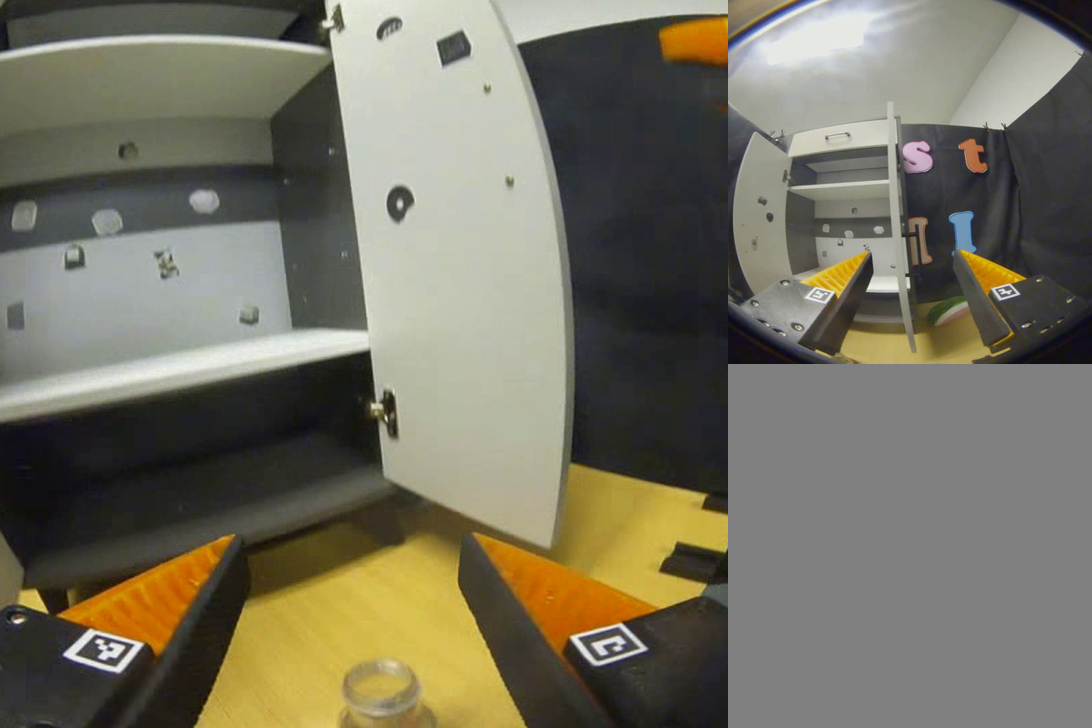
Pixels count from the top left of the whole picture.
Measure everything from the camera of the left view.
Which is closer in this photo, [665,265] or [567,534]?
[567,534]

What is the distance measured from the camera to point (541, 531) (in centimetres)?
33.3

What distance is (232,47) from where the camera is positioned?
0.40 m

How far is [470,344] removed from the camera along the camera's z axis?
1.229 ft

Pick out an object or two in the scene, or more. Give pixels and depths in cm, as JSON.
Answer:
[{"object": "cabinet", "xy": [134, 269], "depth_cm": 60.4}, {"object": "pale wood-grain table", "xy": [352, 614], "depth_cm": 42.3}]

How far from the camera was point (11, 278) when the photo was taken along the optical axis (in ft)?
1.59

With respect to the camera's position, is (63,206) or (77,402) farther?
(63,206)

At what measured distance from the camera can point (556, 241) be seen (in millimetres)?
274

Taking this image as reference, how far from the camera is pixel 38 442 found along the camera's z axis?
0.51 meters

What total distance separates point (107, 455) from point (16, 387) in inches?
8.30

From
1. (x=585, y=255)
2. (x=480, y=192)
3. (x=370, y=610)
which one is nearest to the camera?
(x=480, y=192)

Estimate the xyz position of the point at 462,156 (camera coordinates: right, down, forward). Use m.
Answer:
(0.086, -0.201, 0.326)

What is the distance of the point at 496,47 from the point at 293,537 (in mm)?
722

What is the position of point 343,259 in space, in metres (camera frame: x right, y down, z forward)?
(-0.026, -0.157, 0.559)

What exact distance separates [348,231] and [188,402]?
387 mm

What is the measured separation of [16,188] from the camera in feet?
1.51

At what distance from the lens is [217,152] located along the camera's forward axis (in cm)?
64.7

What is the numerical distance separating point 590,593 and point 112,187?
0.77 meters
